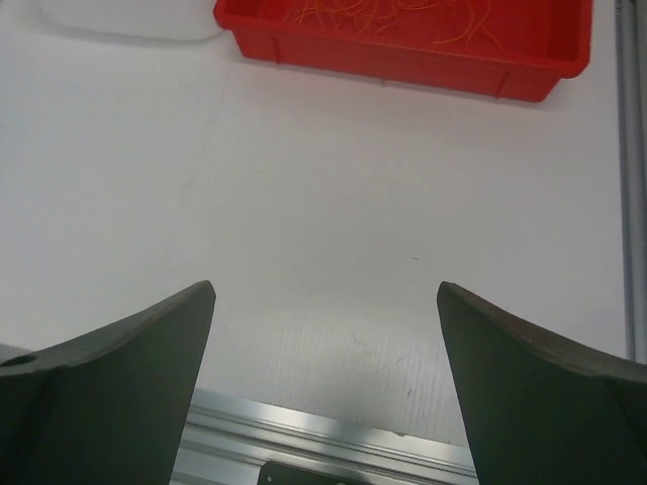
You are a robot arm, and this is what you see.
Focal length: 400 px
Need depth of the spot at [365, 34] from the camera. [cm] 45.9 cm
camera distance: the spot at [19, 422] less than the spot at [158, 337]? yes
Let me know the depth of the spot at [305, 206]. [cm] 47.1 cm
